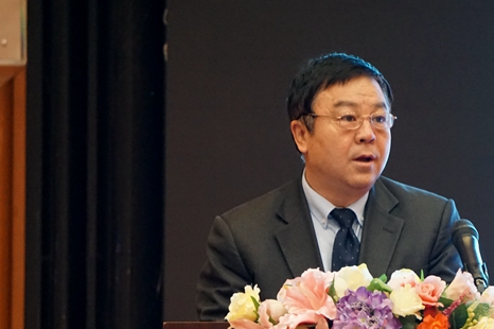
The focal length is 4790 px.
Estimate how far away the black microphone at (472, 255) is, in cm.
872.0
